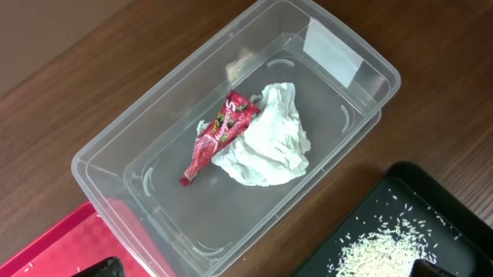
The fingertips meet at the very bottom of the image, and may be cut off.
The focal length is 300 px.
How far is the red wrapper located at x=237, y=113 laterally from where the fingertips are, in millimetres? For the red wrapper located at x=237, y=113: 39 mm to the left.
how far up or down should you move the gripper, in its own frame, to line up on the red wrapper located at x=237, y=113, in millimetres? In the gripper's own frame, the vertical correction needed to align with the red wrapper located at x=237, y=113 is 28 mm down.
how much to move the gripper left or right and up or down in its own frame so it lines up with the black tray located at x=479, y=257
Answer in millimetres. The sideways and vertical offset from the gripper's axis to the black tray located at x=479, y=257 is 261 mm to the right and 183 mm down.
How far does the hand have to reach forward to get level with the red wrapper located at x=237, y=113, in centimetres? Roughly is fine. Approximately 30 cm.
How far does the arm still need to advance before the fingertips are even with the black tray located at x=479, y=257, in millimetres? 211 mm forward.
